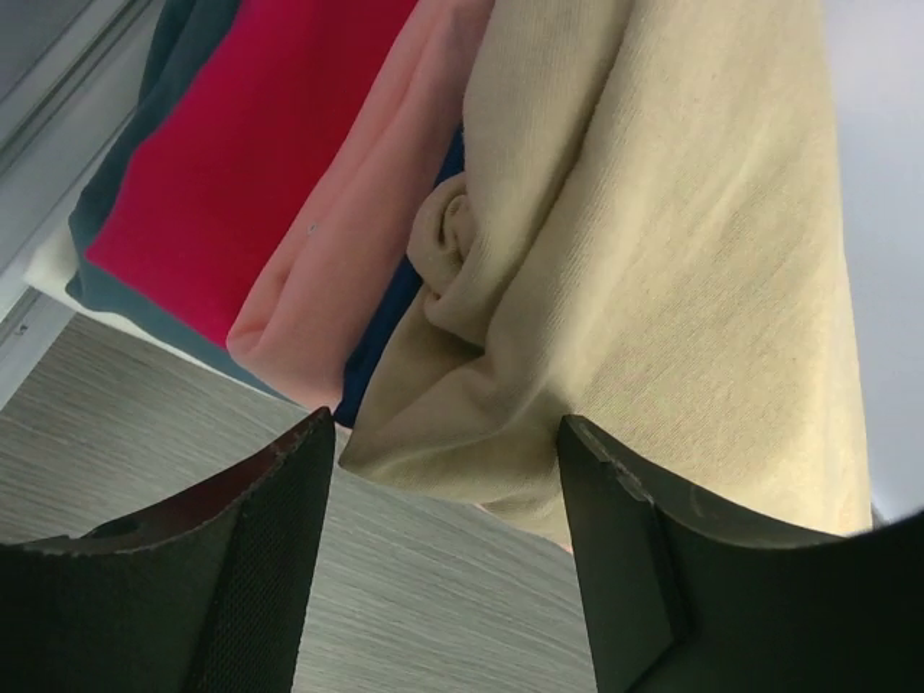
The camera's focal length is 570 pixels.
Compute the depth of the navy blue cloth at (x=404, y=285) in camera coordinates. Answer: 15.3 centimeters
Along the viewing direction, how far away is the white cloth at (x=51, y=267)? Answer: 20.5 centimeters
